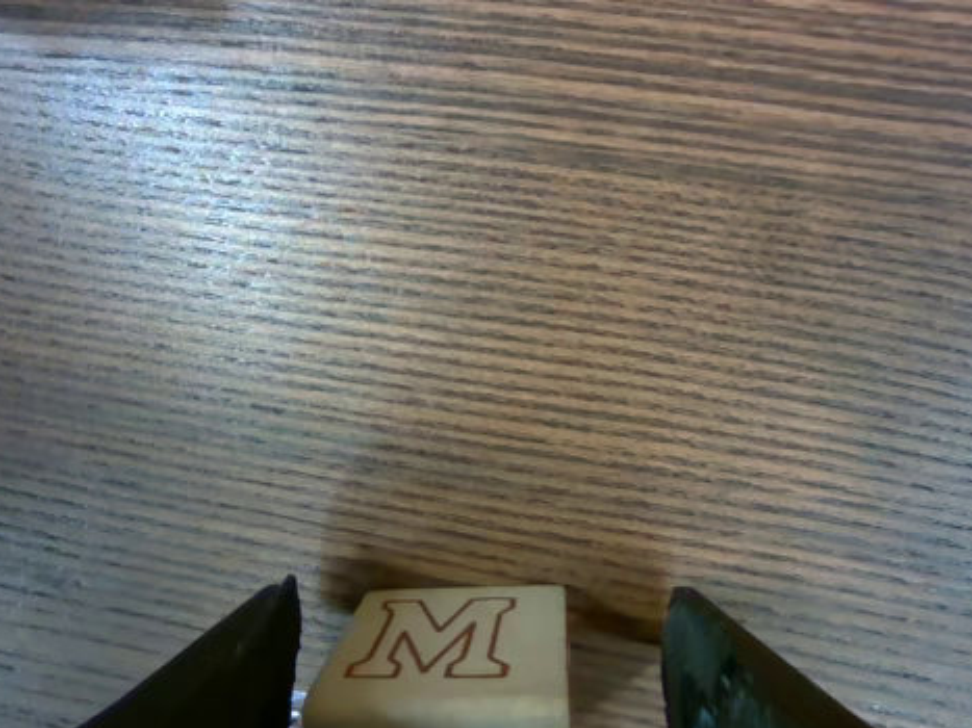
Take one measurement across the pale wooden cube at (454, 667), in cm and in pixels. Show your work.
Actual span ~ 3.0 cm
Edges: (325, 667), (567, 667)
Apparent span = 567 - 325 = 242 px
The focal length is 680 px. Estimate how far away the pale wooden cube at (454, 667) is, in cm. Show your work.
Depth = focal length * actual span / apparent span = 680 * 3.0 / 242 = 8.4 cm
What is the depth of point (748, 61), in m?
0.09
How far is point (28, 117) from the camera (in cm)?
10.1
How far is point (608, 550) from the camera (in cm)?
10.1
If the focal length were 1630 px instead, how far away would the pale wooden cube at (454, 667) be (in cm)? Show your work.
Depth = focal length * actual span / apparent span = 1630 * 3.0 / 242 = 20.2 cm
